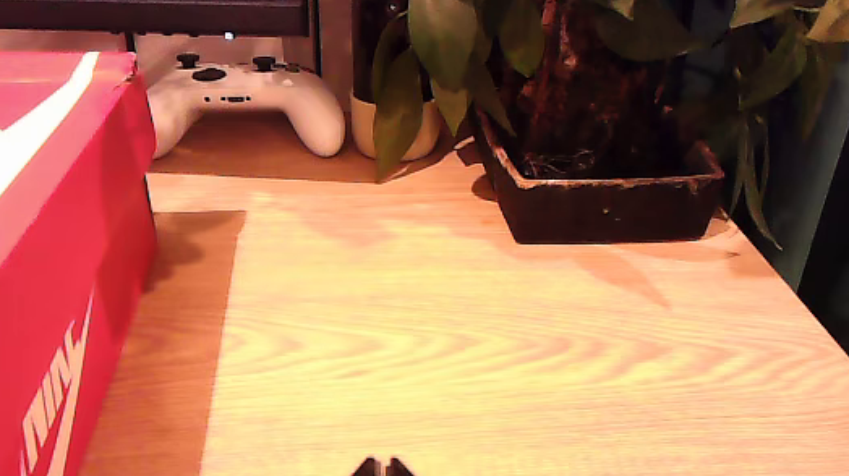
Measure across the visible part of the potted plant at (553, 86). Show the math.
True span ≈ 25.7 cm
Opposite edges: (373, 86), (825, 86)
Span in pixels = 825 - 373 = 452 px
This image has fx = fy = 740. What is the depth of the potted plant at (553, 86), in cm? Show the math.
Distance = focal length · true span / span in pixels = 740 · 25.7 / 452 = 42.1 cm
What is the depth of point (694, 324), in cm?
37.9
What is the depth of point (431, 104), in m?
0.51
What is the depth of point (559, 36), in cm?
43.3
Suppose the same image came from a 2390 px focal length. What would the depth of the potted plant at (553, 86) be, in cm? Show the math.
Distance = focal length · true span / span in pixels = 2390 · 25.7 / 452 = 135.9 cm
